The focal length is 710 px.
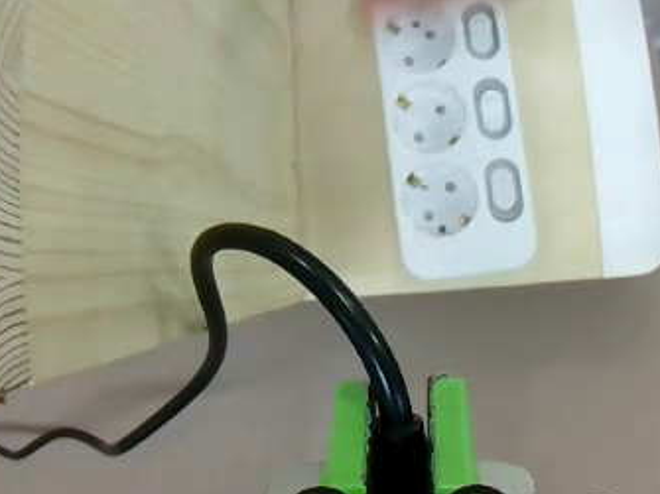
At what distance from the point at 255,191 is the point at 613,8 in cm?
23.6

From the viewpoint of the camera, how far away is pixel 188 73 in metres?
0.235

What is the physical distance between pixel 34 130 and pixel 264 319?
32.5cm

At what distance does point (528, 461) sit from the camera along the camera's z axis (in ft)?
1.408

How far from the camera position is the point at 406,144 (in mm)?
357

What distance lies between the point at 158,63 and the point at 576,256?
0.260 m

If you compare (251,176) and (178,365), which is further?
(178,365)

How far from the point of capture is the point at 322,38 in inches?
16.07

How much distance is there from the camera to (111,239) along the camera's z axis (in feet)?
0.577

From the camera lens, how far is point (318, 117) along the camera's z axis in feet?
1.337

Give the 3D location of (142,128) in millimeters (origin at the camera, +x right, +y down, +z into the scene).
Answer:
(-54, -33, 197)

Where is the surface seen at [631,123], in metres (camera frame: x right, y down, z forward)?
(0.169, -0.070, 0.373)

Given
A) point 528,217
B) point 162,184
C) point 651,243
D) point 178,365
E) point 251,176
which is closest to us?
point 162,184

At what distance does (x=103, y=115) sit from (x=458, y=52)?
22.8 centimetres

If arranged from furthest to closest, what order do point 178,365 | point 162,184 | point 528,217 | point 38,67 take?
point 178,365
point 528,217
point 162,184
point 38,67

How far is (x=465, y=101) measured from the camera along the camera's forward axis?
351 millimetres

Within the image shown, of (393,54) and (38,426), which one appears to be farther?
(38,426)

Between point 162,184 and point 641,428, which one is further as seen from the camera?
point 641,428

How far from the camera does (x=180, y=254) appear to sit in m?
0.224

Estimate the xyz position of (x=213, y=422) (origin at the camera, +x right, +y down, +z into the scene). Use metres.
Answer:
(-0.079, 0.117, 0.464)

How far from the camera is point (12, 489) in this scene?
492 mm

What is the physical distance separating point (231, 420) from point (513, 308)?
0.648 ft
